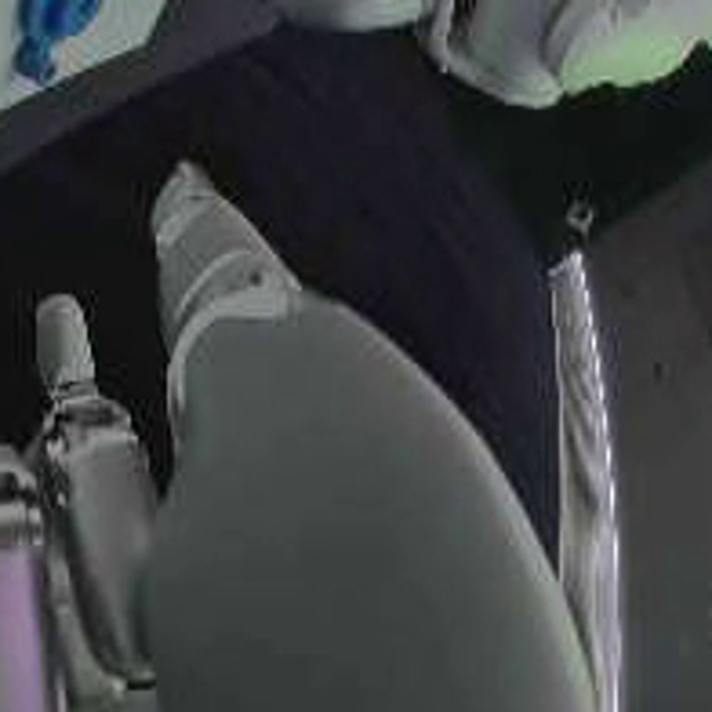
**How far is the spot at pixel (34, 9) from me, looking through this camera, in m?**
About 0.197 m

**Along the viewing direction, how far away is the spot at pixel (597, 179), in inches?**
About 105.4 in

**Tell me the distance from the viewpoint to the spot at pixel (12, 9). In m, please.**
About 0.192 m

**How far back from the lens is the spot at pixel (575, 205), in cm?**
About 274.0 cm

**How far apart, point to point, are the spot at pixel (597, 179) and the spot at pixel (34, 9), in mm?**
About 3003 mm

